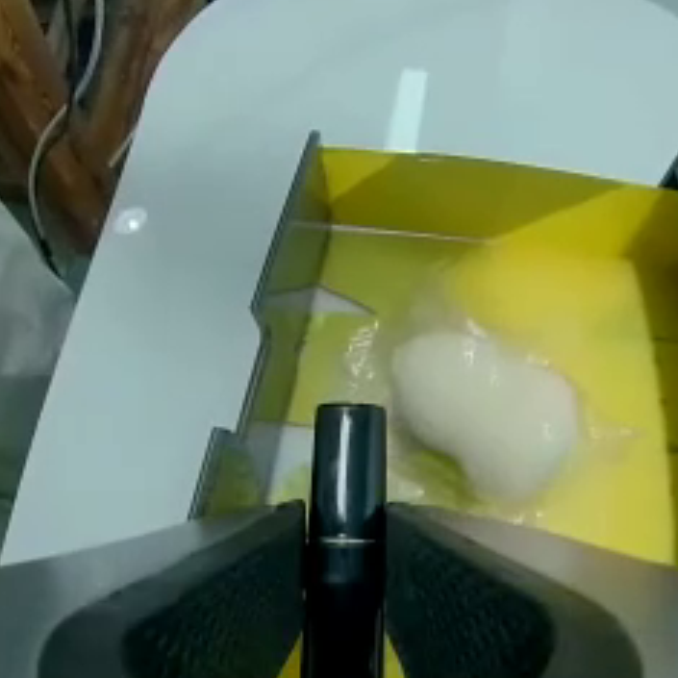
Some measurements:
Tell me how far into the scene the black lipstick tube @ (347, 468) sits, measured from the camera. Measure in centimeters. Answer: The z-distance from the camera to the black lipstick tube @ (347, 468) is 11.7 centimeters.
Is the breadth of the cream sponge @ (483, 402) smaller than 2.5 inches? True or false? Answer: True
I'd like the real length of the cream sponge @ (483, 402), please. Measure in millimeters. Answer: Lengthwise, the cream sponge @ (483, 402) comes in at around 57 millimeters.
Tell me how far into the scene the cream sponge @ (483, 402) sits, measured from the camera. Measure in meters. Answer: The cream sponge @ (483, 402) is at a depth of 0.111 meters.
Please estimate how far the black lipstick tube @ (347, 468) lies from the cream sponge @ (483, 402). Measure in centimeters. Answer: In the real scene, the black lipstick tube @ (347, 468) and the cream sponge @ (483, 402) are separated by 4.2 centimeters, point to point.
